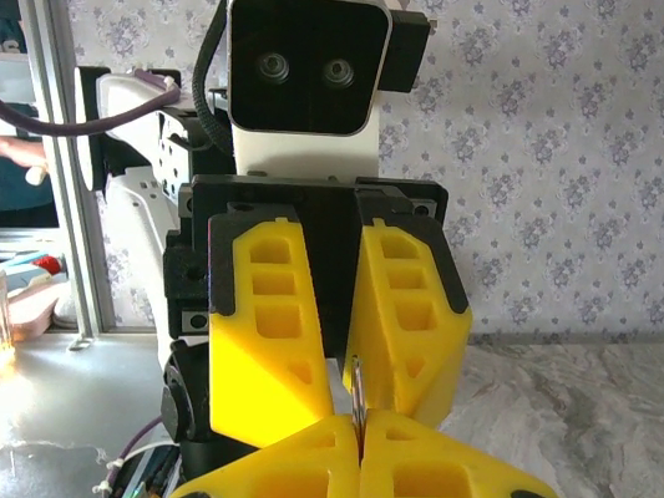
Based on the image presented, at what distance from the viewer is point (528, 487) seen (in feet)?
0.206

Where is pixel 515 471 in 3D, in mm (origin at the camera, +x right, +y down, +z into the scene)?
(26, 32, 67)

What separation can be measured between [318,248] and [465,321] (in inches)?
2.43

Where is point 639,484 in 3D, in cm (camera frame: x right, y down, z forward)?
(30.1, 23.1, 45.6)

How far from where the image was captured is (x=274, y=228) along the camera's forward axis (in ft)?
0.458

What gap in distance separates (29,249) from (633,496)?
112.1 cm

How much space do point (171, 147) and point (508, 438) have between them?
1.491 feet

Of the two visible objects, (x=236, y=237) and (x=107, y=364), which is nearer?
(x=236, y=237)

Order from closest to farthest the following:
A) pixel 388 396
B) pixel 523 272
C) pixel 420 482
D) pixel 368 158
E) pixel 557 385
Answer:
1. pixel 420 482
2. pixel 388 396
3. pixel 368 158
4. pixel 557 385
5. pixel 523 272

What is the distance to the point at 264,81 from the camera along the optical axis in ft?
0.461

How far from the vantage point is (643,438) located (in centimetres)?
51.7

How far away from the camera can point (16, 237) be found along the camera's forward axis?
1.130m

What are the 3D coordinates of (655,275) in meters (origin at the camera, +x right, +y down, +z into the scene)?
(0.518, 0.043, 0.749)

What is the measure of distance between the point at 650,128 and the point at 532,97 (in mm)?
185

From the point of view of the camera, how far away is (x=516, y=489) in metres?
0.062

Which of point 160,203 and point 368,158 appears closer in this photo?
point 368,158

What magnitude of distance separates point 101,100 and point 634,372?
721mm

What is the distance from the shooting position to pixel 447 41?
0.641m

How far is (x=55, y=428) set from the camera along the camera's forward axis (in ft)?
1.772

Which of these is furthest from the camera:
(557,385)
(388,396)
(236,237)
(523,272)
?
(523,272)

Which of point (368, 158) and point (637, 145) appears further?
point (637, 145)

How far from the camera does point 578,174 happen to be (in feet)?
2.287

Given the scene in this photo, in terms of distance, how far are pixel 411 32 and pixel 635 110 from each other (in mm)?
683
